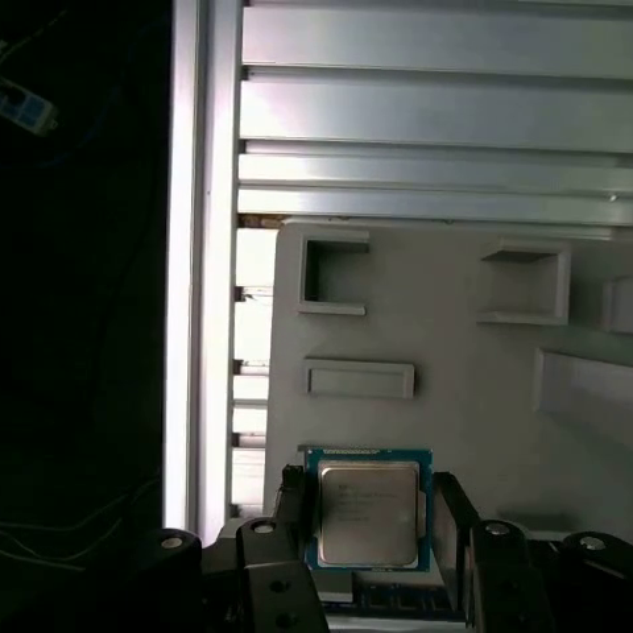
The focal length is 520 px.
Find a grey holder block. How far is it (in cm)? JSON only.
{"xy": [529, 273], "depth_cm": 27.5}
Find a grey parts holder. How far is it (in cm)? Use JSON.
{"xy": [330, 253], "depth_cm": 27.7}
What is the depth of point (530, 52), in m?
0.281
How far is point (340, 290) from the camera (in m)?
0.277
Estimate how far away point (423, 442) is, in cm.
28.0
